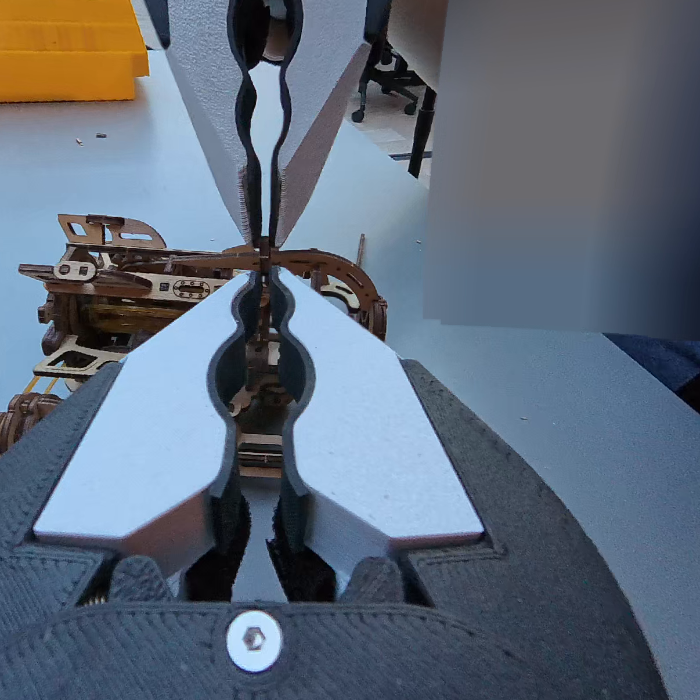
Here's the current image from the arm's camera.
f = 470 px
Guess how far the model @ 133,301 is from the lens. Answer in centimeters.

That's 16.2 cm.

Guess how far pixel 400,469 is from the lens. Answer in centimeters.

That's 7.7 cm.

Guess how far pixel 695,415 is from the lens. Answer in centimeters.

That's 28.5 cm.

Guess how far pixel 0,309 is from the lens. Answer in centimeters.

That's 23.1 cm.

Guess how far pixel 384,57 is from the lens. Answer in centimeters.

That's 284.6 cm.

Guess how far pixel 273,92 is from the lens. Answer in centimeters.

That's 55.9 cm.

